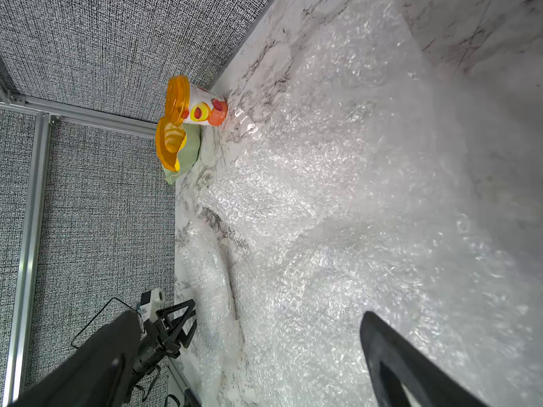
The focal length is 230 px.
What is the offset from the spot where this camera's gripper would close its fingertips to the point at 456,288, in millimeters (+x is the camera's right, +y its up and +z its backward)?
(140, -9, -83)

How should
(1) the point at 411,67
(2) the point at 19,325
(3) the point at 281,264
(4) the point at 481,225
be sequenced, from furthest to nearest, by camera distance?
(2) the point at 19,325 → (3) the point at 281,264 → (1) the point at 411,67 → (4) the point at 481,225

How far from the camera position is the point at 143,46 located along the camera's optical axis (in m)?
0.498

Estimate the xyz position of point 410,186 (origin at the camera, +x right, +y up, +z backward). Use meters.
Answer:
(0.116, 0.014, -0.205)

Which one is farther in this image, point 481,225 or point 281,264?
point 281,264

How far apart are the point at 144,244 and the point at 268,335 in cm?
62.6

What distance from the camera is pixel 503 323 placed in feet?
0.527

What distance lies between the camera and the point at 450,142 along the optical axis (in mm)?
185

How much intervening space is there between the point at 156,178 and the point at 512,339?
0.906 meters

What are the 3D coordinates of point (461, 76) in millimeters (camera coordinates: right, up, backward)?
(140, 89, -182)

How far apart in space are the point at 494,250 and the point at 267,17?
1.382 ft

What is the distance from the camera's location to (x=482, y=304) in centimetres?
16.8

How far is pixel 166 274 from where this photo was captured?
2.656 ft

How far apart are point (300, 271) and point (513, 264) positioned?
0.189 metres

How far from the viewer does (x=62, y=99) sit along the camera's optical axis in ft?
2.072

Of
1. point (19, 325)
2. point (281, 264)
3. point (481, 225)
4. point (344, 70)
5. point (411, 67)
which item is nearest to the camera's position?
point (481, 225)

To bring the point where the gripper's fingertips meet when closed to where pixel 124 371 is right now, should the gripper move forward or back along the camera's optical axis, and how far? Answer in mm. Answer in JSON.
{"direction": "back", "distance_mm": 17}

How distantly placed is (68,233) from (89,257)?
0.304 feet

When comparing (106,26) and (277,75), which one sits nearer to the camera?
(277,75)

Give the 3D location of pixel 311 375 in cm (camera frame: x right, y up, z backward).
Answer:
(4.4, -18.8, -27.7)

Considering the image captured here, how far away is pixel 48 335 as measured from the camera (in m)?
0.600

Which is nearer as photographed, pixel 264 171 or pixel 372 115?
pixel 372 115

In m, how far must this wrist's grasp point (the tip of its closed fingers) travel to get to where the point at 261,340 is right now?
0.300

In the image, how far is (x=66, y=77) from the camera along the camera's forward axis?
1.815 ft

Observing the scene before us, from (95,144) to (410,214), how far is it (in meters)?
0.908

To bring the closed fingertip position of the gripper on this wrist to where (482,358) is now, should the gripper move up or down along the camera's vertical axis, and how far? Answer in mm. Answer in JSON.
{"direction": "down", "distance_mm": 47}

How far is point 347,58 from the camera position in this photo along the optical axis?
25.9cm
